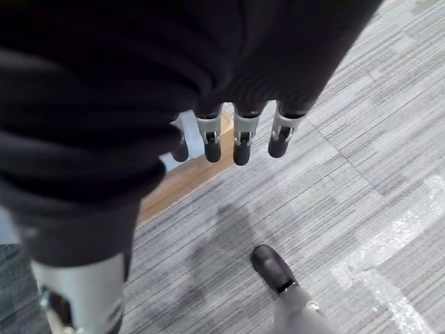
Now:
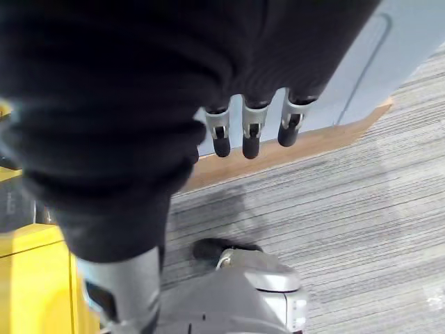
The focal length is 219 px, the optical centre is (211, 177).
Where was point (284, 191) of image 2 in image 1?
[194, 218]
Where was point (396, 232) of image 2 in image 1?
[295, 226]
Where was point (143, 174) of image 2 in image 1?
on the gripper
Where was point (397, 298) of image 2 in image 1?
[312, 287]
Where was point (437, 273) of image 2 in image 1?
[340, 253]
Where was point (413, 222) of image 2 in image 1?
[306, 212]
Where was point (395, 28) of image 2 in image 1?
hidden
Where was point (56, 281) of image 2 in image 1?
out of view
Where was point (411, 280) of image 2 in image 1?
[319, 267]
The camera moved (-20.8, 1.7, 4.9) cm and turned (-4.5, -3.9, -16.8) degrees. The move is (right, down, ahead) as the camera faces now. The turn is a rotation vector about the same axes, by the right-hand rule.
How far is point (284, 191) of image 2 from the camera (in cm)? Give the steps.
Same point in image 1: (194, 218)
Lens distortion: small
Corrected for the turn = (194, 218) rotated by (4.5, 3.9, 16.8) degrees = (200, 196)
Parallax in x = 200 - 284 = -84 px
Pixels from centre = 200 - 211 = -11 px
Depth = (focal length · move right - pixels from centre · move ahead) / parallax = (219 · (-20.8) - (-11) · 4.9) / (-84) = (-4555.2 - (-53.9)) / (-84) = -4501.3 / (-84) = 53.6 cm
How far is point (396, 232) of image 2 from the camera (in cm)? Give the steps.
Same point in image 1: (295, 226)
Lens distortion: small
Corrected for the turn = (295, 226) rotated by (4.5, 3.9, 16.8) degrees = (295, 234)
Parallax in x = 295 - 396 = -101 px
Pixels from centre = 295 - 211 = 84 px
Depth = (focal length · move right - pixels from centre · move ahead) / parallax = (219 · (-20.8) - 84 · 4.9) / (-101) = (-4555.2 - 411.6) / (-101) = -4966.8 / (-101) = 49.2 cm
